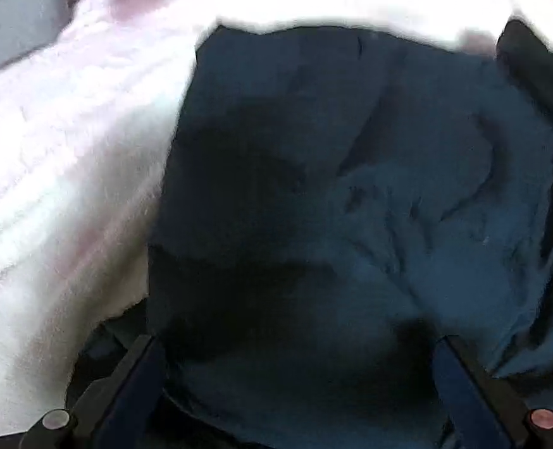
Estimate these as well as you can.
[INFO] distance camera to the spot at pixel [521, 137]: 16.2 cm
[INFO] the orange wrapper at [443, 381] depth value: not in frame
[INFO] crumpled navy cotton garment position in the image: [424, 207]
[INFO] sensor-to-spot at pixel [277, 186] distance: 14.0 cm
